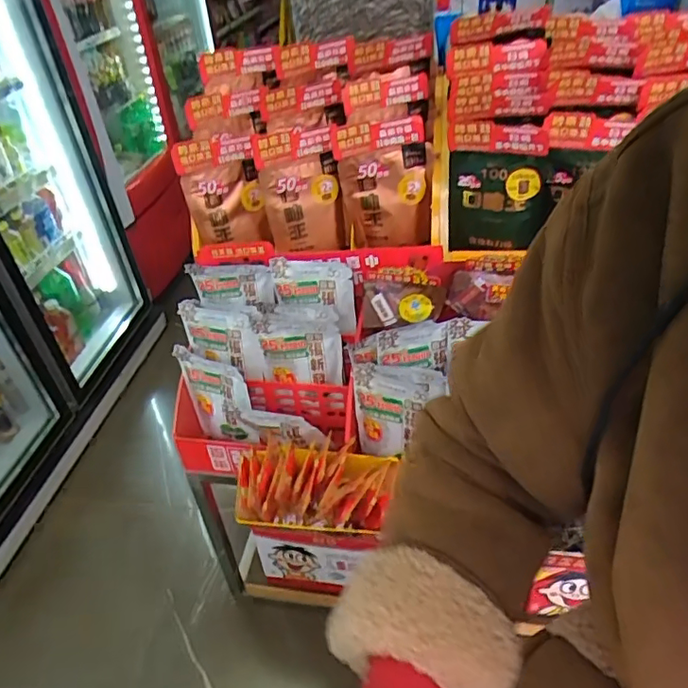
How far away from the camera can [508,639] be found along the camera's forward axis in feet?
1.000

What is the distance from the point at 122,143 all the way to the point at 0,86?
0.593m

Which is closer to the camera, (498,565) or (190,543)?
(498,565)

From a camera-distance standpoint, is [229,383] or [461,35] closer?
[461,35]

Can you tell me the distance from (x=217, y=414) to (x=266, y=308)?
9.03 inches

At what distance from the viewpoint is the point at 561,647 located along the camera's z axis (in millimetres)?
385

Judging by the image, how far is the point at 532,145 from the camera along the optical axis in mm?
849

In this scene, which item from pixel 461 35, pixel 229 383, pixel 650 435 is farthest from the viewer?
pixel 229 383

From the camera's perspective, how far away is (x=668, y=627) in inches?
7.18

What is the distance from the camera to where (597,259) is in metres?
0.240

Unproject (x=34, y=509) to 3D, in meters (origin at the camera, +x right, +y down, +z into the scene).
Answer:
(-0.841, 0.451, 1.515)

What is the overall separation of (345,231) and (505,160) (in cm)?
30.2

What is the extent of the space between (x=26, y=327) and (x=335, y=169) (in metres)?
1.069

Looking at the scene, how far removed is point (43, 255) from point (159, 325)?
51.7 cm

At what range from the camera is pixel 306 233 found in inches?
42.19

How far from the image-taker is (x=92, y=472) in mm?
1604

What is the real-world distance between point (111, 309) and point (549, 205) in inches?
64.94

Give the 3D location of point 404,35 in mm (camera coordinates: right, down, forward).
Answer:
(104, -525, 947)

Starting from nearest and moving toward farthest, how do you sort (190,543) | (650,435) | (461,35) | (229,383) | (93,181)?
(650,435)
(461,35)
(229,383)
(190,543)
(93,181)

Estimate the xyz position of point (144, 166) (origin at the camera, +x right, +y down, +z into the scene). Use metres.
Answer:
(-0.820, -0.727, 2.286)

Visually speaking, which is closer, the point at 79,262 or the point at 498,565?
the point at 498,565

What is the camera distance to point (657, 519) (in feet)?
0.607

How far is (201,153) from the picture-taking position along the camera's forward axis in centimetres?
98.8
